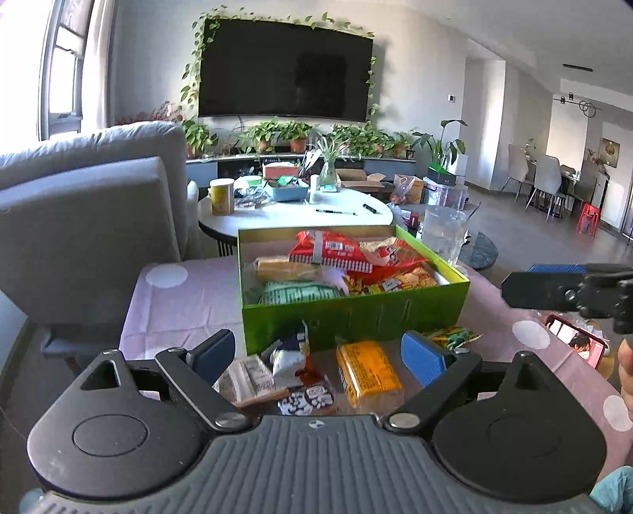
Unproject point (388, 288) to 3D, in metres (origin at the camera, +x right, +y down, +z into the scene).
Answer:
(0.088, 0.028, 0.354)

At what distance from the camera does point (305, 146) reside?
241.7 cm

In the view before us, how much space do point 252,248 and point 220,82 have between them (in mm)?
2236

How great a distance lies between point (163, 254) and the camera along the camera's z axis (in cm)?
56.0

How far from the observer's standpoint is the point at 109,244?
0.473 m

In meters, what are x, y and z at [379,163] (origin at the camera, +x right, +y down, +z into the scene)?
(0.609, -0.974, 2.673)

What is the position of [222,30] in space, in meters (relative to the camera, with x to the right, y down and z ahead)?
(-0.759, -1.907, 1.753)

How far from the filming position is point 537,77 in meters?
3.009

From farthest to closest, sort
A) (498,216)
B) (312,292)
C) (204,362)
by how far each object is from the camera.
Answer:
(498,216)
(312,292)
(204,362)

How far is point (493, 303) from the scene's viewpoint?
0.408m

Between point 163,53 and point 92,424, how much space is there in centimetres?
264.3

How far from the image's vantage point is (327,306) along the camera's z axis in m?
0.286

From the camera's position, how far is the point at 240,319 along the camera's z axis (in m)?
0.351

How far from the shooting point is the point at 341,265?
0.326 m

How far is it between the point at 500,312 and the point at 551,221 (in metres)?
4.116

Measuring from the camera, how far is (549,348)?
1.024 ft

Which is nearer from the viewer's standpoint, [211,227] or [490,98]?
[211,227]

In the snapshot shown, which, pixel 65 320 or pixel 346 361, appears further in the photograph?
pixel 65 320

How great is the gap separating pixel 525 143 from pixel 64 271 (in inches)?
211.33

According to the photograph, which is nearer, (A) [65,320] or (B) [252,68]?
(A) [65,320]

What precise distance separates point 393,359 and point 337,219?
2.379 feet

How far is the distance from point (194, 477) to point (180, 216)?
68.6 cm

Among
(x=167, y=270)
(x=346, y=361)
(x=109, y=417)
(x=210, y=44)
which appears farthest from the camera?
(x=210, y=44)
